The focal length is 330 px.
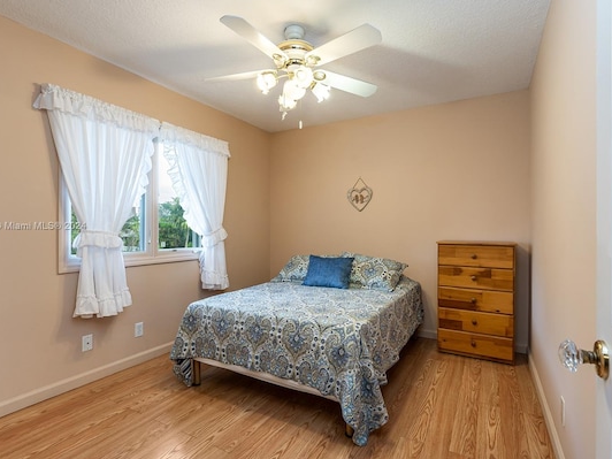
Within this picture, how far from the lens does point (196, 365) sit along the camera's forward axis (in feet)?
8.26

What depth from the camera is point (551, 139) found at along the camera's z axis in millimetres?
1856

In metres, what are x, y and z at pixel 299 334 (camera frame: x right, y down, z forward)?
(-0.04, 0.67, 2.10)

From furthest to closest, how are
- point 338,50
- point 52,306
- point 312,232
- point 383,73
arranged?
point 312,232
point 383,73
point 52,306
point 338,50

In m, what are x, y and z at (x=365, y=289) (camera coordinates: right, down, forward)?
(0.58, 0.59, 3.22)

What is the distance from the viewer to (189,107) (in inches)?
131

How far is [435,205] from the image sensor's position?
3.54 m

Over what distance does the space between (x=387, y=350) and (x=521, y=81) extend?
2.66m

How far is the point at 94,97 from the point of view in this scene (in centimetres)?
254

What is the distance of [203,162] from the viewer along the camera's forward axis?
3.39 metres

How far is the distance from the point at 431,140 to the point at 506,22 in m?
1.51

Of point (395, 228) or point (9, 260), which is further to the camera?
point (395, 228)

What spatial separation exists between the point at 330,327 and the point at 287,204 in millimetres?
2649

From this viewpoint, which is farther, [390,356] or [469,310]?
[469,310]

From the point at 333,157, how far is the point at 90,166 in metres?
2.62

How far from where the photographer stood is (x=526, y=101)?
10.2 ft

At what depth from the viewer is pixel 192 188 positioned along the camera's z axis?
130 inches

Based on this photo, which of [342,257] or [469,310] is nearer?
[469,310]

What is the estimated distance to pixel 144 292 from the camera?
2.96 meters

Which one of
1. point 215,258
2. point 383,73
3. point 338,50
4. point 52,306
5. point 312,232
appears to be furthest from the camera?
point 312,232

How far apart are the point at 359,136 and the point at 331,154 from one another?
41cm

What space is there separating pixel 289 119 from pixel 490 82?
2.16 m

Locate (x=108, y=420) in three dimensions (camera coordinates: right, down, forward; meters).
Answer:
(-1.24, 1.20, 2.07)
